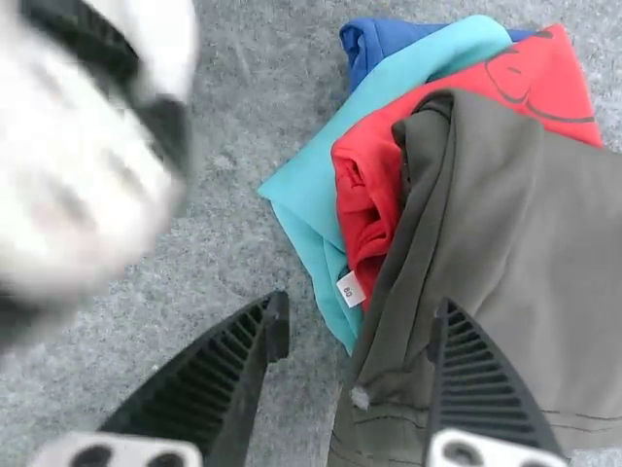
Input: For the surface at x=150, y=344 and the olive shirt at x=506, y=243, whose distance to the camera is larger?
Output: surface at x=150, y=344
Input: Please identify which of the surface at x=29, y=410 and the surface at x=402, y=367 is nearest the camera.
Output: surface at x=402, y=367
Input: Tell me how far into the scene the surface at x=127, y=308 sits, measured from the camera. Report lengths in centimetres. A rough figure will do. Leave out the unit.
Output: 22
